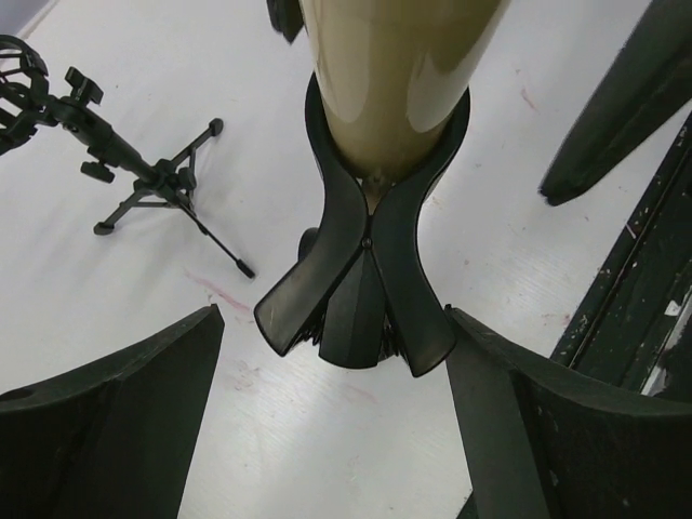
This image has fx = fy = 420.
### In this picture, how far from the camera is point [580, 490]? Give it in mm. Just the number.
65

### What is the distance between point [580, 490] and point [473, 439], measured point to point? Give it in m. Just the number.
0.050

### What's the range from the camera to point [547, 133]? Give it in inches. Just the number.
18.1

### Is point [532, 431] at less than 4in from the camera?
Yes.

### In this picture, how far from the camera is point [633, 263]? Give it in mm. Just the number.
431

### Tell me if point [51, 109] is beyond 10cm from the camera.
Yes.

